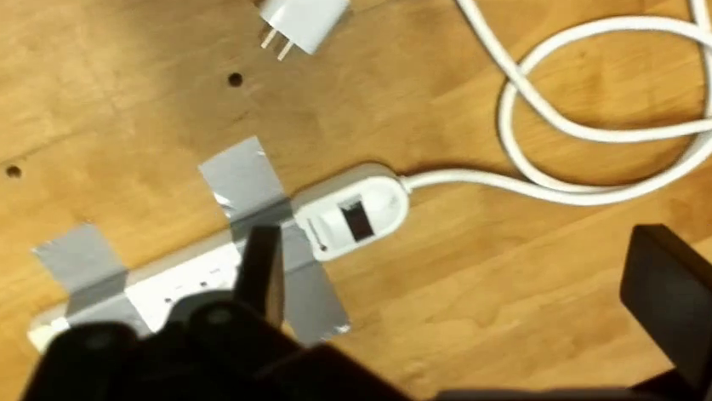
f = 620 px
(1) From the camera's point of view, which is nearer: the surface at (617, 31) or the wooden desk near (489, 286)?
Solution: surface at (617, 31)
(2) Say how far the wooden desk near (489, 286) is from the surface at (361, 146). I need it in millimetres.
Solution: 177
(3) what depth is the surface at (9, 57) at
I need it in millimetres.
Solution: 387
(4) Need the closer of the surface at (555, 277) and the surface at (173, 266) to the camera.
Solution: surface at (173, 266)
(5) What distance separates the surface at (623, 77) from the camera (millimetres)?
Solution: 469
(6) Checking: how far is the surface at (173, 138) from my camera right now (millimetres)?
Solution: 427
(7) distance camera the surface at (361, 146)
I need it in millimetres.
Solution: 455
